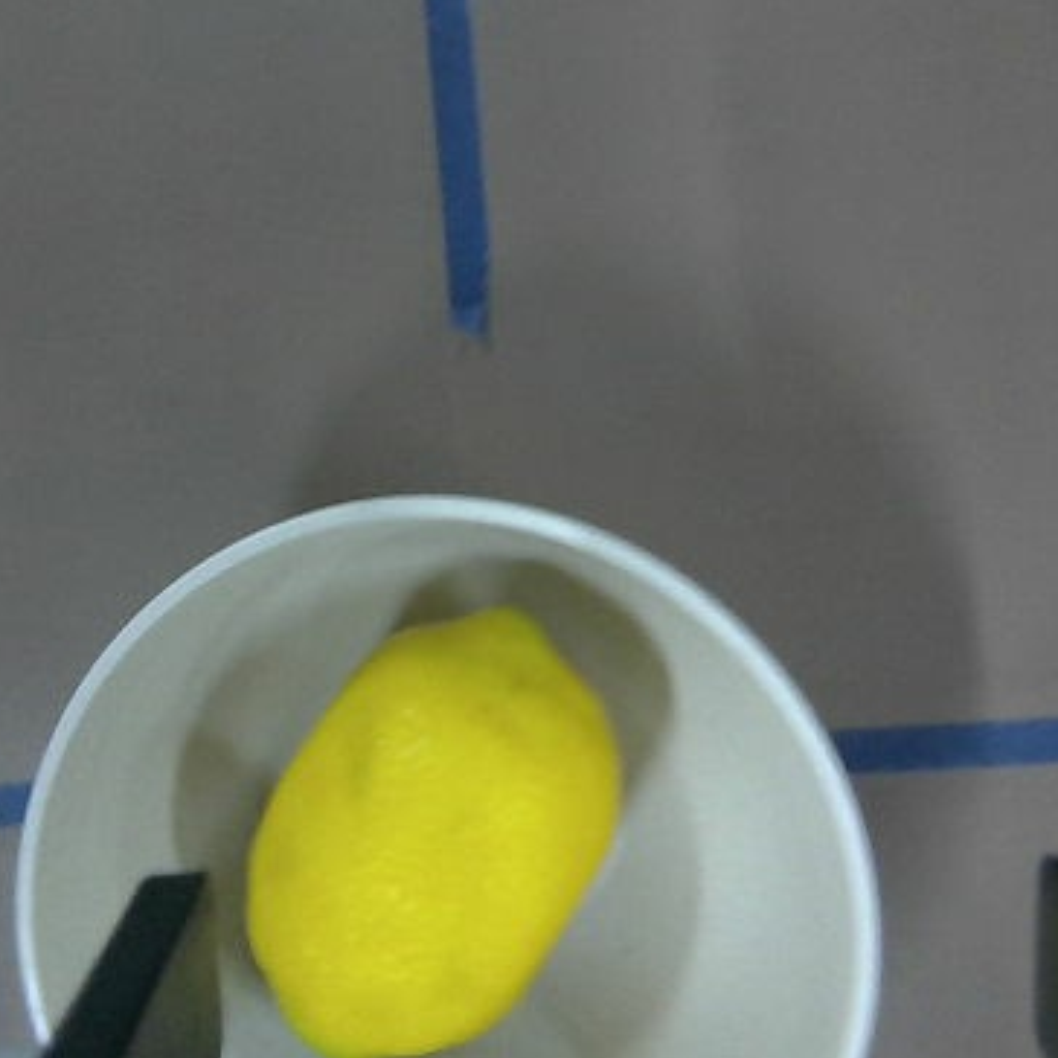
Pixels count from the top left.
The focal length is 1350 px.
Which side of the image would the bowl at pixel (x=707, y=975) move toward on its way to the lemon at pixel (x=437, y=826), the left or the right?
Answer: left
Is the gripper opening of 10 centimeters wide enough to fit around the lemon at pixel (x=437, y=826)?
Answer: Yes.
